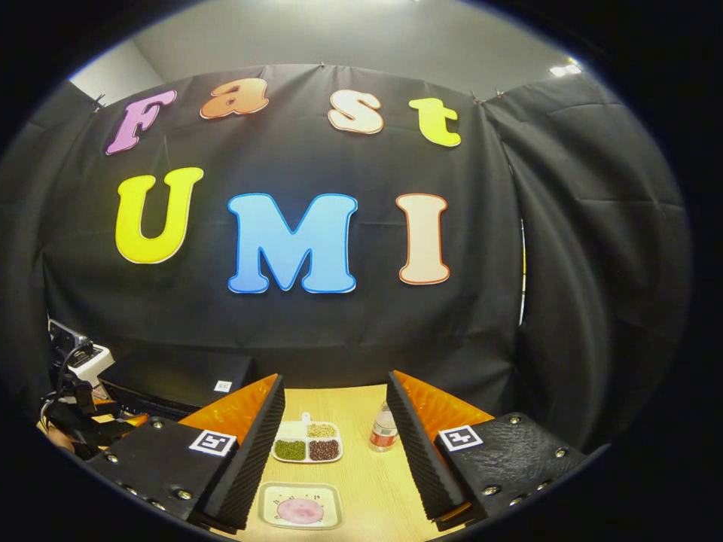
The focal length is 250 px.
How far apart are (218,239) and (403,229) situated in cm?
50.0

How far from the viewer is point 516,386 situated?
2.265 ft

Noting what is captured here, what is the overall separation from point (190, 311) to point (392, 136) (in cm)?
84.0

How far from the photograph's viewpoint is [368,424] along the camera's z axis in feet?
1.614

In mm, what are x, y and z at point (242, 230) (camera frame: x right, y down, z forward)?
(-295, -117, 542)

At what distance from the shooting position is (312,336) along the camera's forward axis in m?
0.622

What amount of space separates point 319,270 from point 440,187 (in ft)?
1.551

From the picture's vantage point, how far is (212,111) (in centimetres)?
47.6

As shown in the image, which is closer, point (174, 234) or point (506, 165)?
point (174, 234)

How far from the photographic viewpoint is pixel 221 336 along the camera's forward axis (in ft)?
1.810

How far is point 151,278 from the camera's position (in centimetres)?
47.4

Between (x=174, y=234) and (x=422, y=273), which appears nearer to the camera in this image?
(x=174, y=234)

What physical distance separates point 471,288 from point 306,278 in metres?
0.521

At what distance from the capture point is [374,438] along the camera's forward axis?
15.43 inches

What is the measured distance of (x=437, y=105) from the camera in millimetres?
709

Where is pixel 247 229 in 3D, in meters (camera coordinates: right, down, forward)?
(-0.281, -0.119, 0.545)

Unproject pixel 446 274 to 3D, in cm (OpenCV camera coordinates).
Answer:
(26.0, 1.1, 70.6)

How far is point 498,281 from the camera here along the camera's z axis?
2.435 ft

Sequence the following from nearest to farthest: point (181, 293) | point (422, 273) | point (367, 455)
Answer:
point (367, 455), point (181, 293), point (422, 273)

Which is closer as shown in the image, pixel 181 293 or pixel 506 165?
pixel 181 293

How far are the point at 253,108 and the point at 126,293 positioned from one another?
0.744m

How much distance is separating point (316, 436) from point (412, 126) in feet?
3.454

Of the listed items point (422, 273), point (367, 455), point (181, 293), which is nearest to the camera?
point (367, 455)
